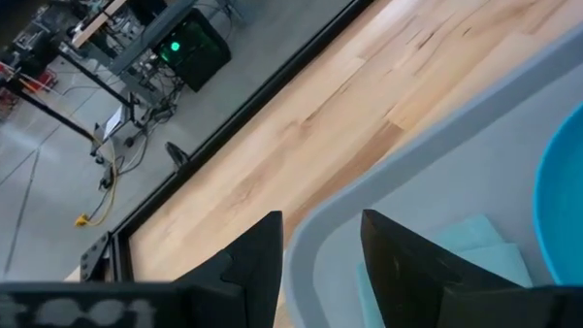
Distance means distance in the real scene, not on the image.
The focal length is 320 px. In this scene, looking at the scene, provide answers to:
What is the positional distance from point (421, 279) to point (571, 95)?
28.5cm

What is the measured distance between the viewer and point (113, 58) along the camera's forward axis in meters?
2.777

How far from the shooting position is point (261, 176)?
0.407 m

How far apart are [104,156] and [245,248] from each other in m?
3.652

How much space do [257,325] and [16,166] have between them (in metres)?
5.576

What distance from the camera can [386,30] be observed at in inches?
17.19

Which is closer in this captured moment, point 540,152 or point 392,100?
point 540,152

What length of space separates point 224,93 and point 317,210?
2.453 meters

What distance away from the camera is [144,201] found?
49.7 cm

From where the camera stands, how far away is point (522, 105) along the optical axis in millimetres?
268

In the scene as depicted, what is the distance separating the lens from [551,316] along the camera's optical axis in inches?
1.46

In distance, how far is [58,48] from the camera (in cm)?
270.7

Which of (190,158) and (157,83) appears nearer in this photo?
(190,158)

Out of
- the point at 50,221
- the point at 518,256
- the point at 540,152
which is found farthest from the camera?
the point at 50,221

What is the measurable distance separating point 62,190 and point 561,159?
409.0cm

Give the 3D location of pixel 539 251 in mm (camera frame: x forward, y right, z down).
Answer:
(205, 167, 59)

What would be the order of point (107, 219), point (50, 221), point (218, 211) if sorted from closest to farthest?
point (218, 211) → point (107, 219) → point (50, 221)

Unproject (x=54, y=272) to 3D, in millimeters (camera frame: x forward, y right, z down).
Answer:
(2537, -1924, 880)

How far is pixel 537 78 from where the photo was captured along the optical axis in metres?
0.264

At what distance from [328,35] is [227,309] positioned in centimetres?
50.1

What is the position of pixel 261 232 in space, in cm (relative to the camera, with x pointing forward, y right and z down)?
(8.5, -0.8, 1.9)

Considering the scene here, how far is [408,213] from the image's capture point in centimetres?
26.9

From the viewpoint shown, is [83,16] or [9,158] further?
[9,158]
